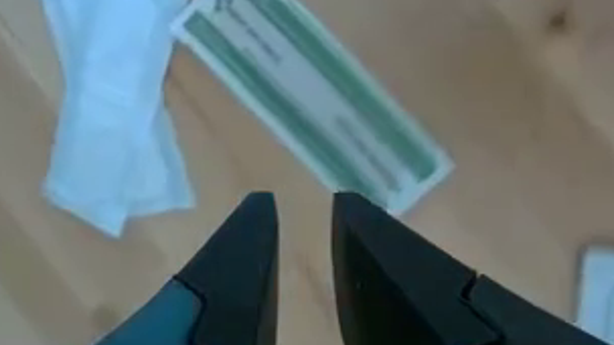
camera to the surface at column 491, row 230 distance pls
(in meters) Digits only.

0.194

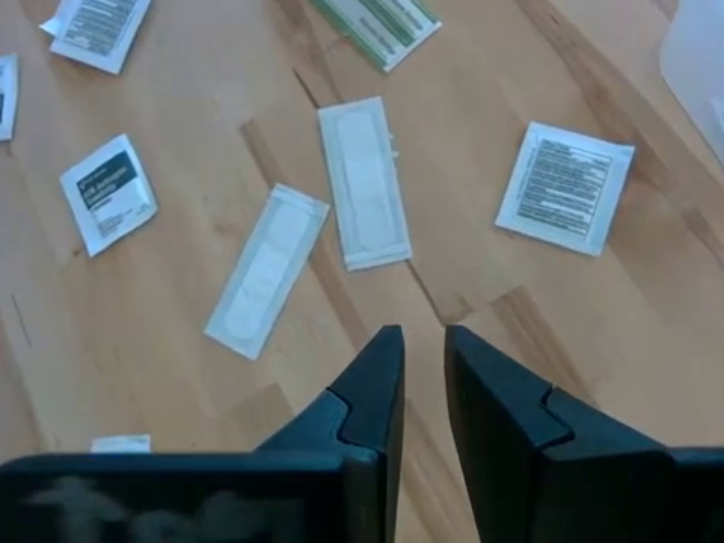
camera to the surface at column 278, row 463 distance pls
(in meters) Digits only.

0.035

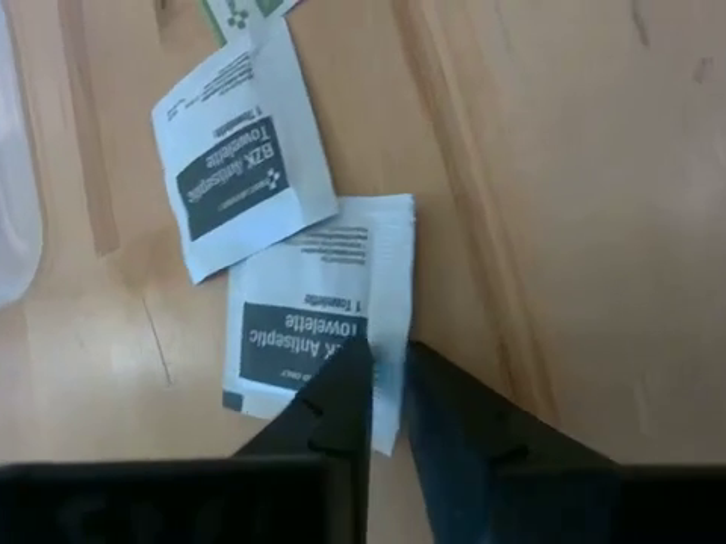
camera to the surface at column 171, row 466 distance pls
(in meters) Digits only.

0.036

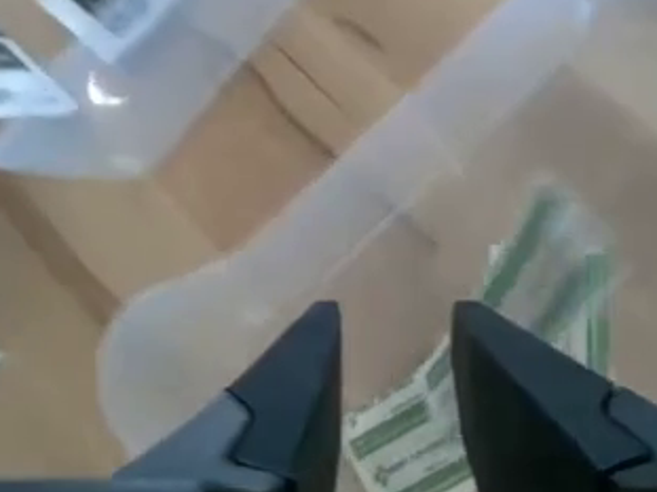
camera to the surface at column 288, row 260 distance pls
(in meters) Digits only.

0.246

